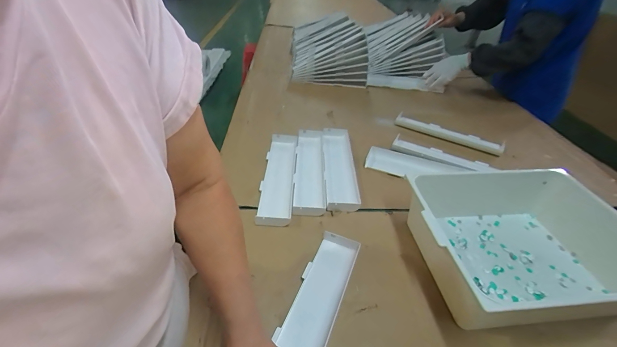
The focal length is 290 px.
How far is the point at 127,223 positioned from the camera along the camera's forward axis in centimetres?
18.9

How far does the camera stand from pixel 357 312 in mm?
474

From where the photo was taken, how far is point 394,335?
0.448 m

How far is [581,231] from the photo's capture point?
0.584 meters

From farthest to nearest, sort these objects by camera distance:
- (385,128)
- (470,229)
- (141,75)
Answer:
1. (385,128)
2. (470,229)
3. (141,75)

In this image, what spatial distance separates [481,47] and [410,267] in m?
0.953

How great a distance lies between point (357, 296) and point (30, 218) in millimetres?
457

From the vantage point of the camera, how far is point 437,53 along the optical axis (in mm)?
1222

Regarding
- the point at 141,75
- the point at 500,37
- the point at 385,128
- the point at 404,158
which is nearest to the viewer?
the point at 141,75

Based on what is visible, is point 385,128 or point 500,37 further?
point 500,37

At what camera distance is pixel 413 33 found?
1.299 metres

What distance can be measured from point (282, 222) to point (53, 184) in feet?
1.586

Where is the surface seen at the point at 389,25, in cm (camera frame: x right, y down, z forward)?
(44.6, -81.9, 158.2)

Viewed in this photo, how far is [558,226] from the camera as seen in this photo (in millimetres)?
618

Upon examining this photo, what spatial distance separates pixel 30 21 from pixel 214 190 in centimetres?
23.6

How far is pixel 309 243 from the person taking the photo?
0.587 m

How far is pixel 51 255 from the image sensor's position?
152mm

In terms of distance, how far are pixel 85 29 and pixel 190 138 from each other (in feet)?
0.502

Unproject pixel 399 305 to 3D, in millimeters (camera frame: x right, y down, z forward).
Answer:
(154, 223, 486)

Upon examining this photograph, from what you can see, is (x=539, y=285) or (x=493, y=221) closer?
(x=539, y=285)

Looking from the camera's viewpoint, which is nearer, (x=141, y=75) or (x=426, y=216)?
(x=141, y=75)

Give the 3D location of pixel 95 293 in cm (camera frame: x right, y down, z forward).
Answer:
(-13.2, 7.4, 17.8)

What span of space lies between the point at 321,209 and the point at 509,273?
37.7cm
